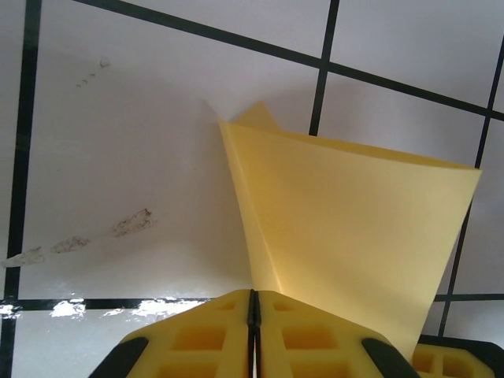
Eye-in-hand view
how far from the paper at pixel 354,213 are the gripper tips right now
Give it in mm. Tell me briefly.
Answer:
50 mm from the fingertips.
